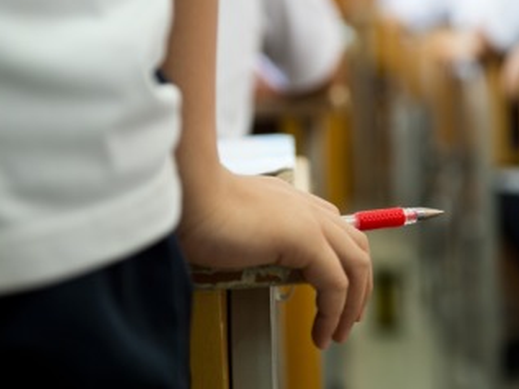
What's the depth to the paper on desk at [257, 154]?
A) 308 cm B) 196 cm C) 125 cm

C

